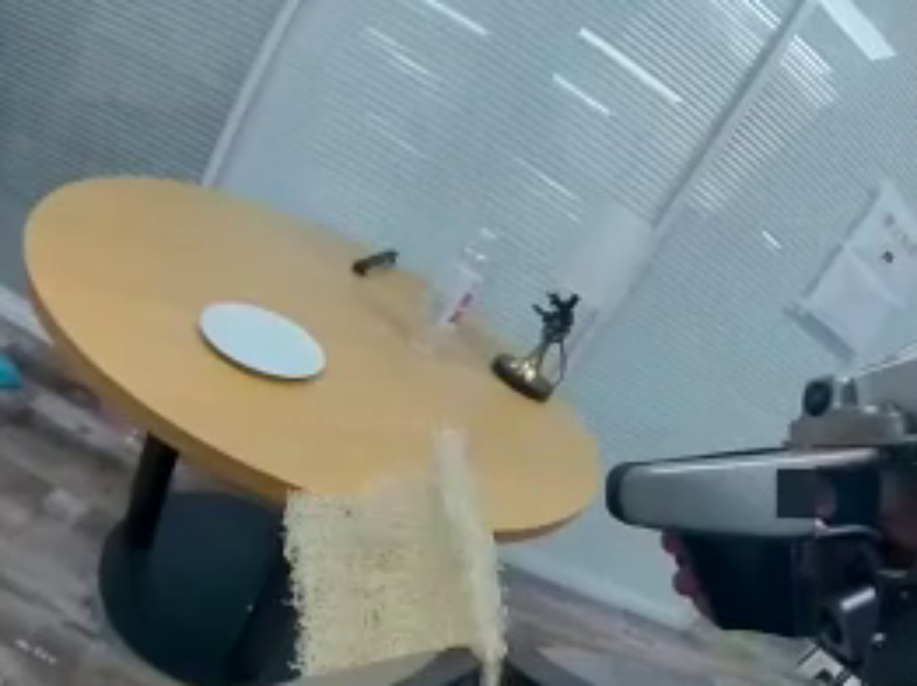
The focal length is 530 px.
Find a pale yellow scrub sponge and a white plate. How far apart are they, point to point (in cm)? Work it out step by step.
Pale yellow scrub sponge: at (379, 565), depth: about 12.6 cm
White plate: at (264, 337), depth: about 63.2 cm
Difference across the image: about 26.6 cm
Depth difference = 63.2 - 12.6 = 50.6 cm
Total distance = sqrt(difference across the image^2 + depth difference^2) = sqrt(26.6^2 + 50.6^2) = 57.2 cm
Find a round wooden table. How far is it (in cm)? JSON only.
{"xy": [414, 439], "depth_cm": 64.2}
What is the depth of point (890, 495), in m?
0.191
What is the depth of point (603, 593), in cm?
197.7
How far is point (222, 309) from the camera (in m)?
0.632
